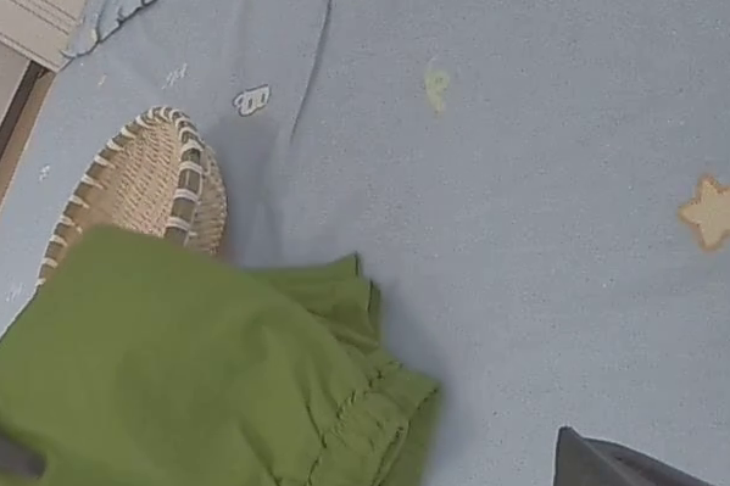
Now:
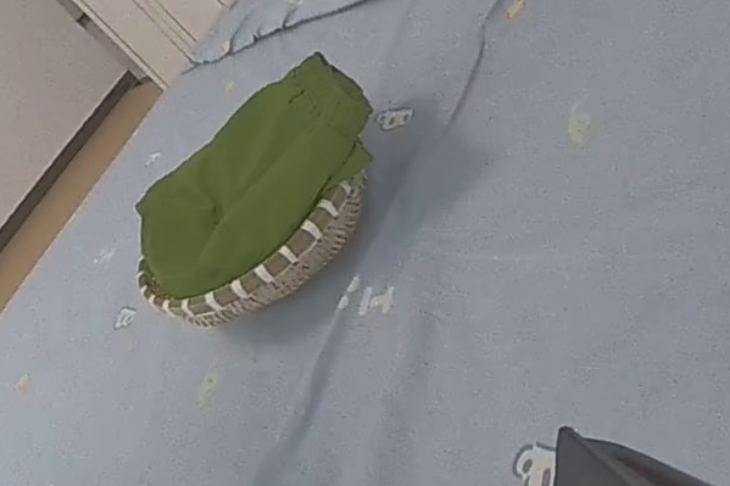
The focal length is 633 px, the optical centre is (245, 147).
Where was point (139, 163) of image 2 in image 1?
[34, 174]
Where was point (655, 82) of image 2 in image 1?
[516, 20]
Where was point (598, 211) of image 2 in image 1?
[470, 195]
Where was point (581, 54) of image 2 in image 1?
out of view
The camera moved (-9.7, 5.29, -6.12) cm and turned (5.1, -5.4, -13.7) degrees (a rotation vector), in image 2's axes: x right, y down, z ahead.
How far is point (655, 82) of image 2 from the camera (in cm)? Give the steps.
In image 1: (516, 20)
Lens distortion: too large to triangulate
Depth by eye ≈ 46.1 cm
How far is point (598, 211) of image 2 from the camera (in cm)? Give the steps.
In image 1: (470, 195)
Lens distortion: too large to triangulate
Depth by eye ≈ 42.1 cm
